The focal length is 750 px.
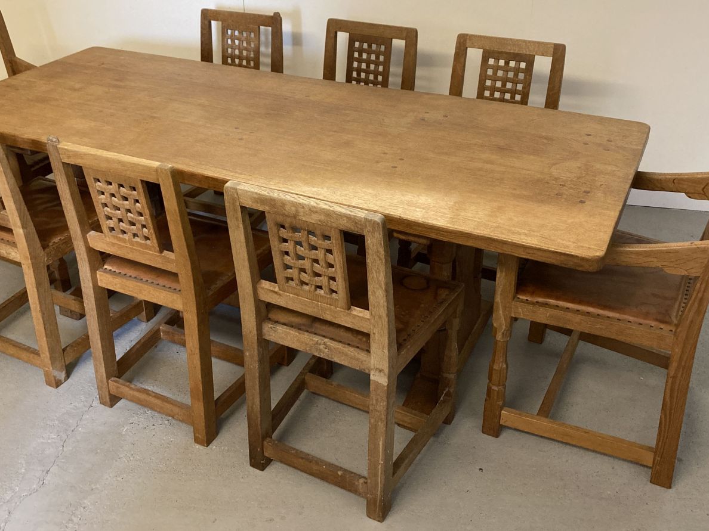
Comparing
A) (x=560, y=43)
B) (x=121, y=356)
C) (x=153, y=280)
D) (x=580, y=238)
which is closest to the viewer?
(x=580, y=238)

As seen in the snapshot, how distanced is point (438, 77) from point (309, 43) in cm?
71

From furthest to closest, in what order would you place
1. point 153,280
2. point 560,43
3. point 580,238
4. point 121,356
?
point 560,43, point 121,356, point 153,280, point 580,238

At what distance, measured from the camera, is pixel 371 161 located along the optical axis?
2278mm

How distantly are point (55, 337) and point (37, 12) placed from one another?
2.53 meters

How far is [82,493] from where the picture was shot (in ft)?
7.35

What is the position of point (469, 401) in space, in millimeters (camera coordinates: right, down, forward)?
(400, 472, 2601)

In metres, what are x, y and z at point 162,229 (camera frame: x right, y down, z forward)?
(-0.65, -0.12, 2.50)

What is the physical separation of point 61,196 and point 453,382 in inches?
52.7

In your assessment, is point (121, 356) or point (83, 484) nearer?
point (83, 484)

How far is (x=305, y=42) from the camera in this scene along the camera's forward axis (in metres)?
3.92

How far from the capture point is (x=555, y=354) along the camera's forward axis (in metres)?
2.85

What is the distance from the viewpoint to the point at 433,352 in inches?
101

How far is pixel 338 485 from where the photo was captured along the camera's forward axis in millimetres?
2164

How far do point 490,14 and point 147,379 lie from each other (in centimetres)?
231

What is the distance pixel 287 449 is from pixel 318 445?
21 centimetres

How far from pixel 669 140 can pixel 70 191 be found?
2.84 m

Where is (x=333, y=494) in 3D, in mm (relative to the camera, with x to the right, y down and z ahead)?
(-62, 687, 2230)

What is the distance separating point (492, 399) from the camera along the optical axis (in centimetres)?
238

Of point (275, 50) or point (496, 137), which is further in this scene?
point (275, 50)

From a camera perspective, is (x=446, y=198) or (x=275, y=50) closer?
(x=446, y=198)

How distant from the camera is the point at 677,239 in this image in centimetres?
353

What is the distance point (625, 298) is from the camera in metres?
2.14
